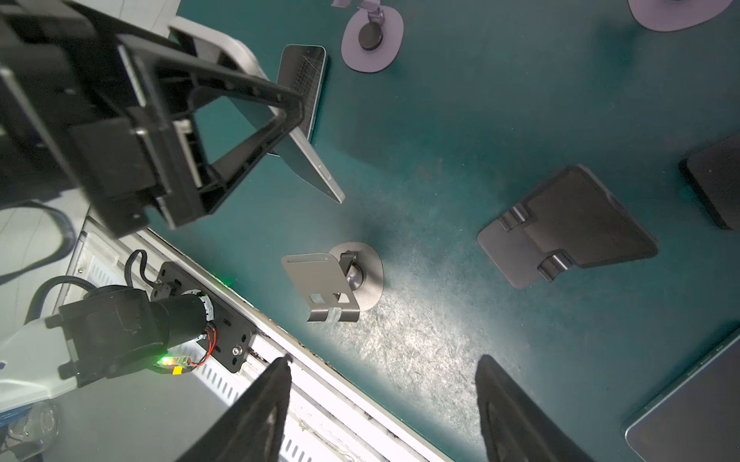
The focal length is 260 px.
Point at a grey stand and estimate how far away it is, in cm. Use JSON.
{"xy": [337, 280], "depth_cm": 24.7}
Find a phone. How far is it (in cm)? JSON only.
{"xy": [304, 58], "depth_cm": 36.1}
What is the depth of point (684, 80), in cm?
24.8
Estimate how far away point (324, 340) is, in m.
0.339
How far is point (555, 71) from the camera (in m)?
0.280
